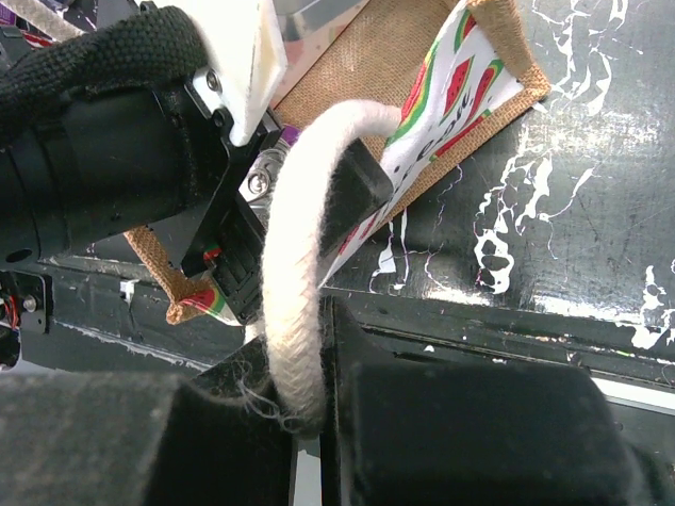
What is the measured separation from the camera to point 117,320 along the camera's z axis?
0.44 metres

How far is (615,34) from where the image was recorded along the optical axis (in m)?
0.25

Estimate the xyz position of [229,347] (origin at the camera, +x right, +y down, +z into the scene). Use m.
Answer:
(-0.099, 0.087, 0.383)

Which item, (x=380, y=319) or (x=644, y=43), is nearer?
(x=644, y=43)

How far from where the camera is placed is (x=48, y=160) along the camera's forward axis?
0.10 metres

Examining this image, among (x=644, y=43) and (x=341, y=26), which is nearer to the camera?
(x=644, y=43)

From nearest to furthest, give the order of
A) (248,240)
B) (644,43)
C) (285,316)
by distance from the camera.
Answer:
(285,316)
(248,240)
(644,43)

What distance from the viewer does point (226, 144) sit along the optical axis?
11.7 centimetres

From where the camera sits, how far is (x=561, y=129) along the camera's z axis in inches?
10.28

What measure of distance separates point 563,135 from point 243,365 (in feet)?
0.84

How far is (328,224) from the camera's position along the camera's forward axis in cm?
13.3

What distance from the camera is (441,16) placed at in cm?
27.9

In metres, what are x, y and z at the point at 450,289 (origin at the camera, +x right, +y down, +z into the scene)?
(0.081, 0.026, 0.298)

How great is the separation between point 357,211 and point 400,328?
21.2 centimetres

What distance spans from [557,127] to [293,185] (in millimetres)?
242

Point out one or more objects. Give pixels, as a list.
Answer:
- white cord handle (290, 263)

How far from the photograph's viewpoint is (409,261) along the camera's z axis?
0.31m

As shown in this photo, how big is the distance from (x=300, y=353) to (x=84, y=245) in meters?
0.08
